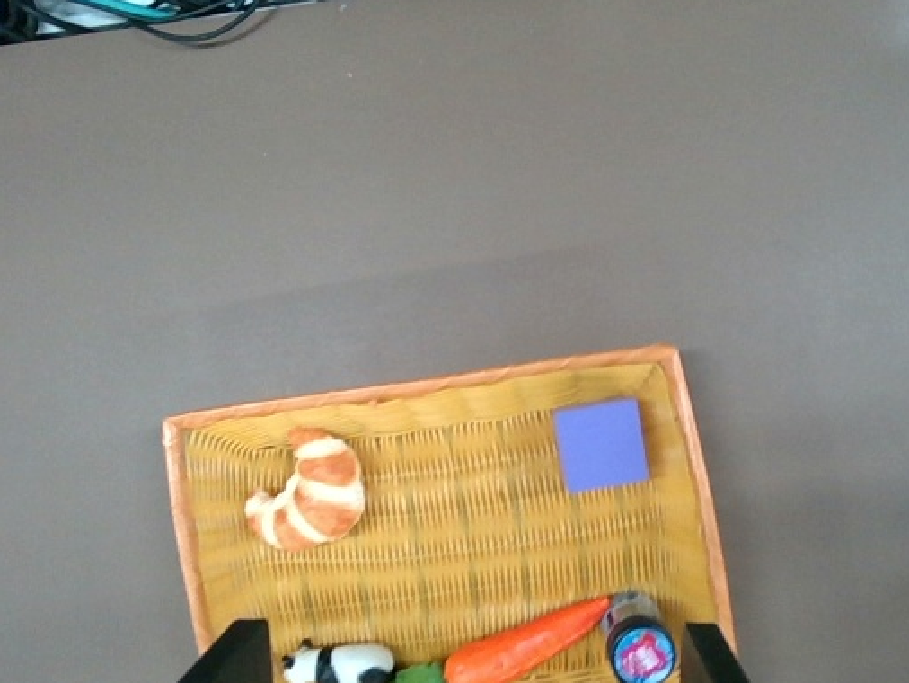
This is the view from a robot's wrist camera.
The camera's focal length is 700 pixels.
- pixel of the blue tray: blue tray not found
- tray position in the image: (x=184, y=536)
